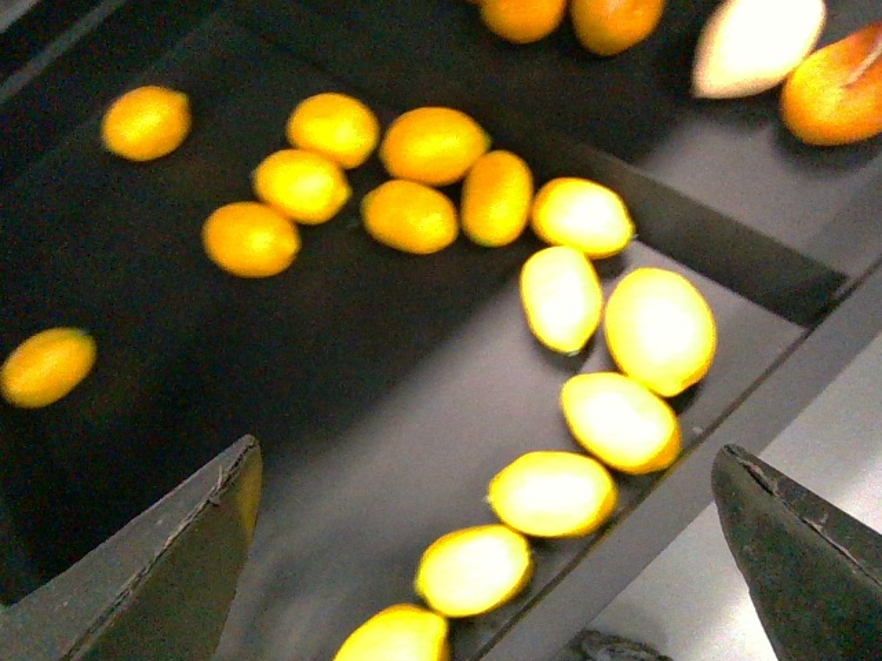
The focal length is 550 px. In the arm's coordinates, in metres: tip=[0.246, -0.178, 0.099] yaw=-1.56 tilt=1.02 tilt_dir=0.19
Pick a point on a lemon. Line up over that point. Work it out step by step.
Lemon: pixel (659, 327)
Where the gripper would land: (570, 570)
Offset right in the image: about 0.070 m
Offset up in the image: about 0.136 m
Image right, in the arm's axes = (cos(yaw), sin(yaw)) = (cos(-1.56), sin(-1.56)) = (0.011, -1.000)
Image up, in the arm's axes = (-sin(yaw), cos(yaw)) = (1.000, 0.011)
Move = offset right * image right + offset up * image up = 0.070 * (0.011, -1.000) + 0.136 * (1.000, 0.011) = (0.137, -0.069) m
Target = tip + move = (0.246, -0.178) + (0.137, -0.069) = (0.383, -0.247) m
Distance to move = sqrt(0.137^2 + (-0.069)^2) = 0.153 m
Lined up before the move (within 0.02 m)? 0.153 >= 0.02, so no
